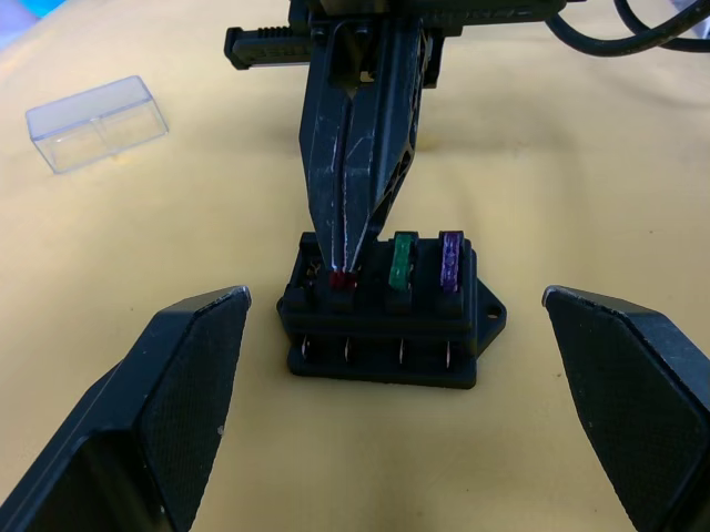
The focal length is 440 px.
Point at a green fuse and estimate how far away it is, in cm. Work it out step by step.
Position in the image: (403, 243)
Edges: (398, 290), (403, 234)
Apparent span = √((403 - 398)² + (290 - 234)²) = 56 px
Physical span ≈ 1.7 cm
Distance from the camera = focal length · physical span / apparent span = 440 · 1.7 / 56 = 13.4 cm
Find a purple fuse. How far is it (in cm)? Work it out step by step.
Position in the image: (452, 238)
Edges: (449, 293), (452, 232)
Apparent span = √((452 - 449)² + (293 - 232)²) = 61 px
Physical span ≈ 1.8 cm
Distance from the camera = focal length · physical span / apparent span = 440 · 1.8 / 61 = 13.0 cm
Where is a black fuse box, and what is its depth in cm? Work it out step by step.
Position in the image: (363, 329)
Edges: (282, 297), (505, 315)
Apparent span = √((505 - 282)² + (315 - 297)²) = 224 px
Physical span ≈ 7.5 cm
Distance from the camera = focal length · physical span / apparent span = 440 · 7.5 / 224 = 14.7 cm
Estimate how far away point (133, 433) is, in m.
0.056
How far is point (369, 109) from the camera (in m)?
0.117
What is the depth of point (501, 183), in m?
0.198
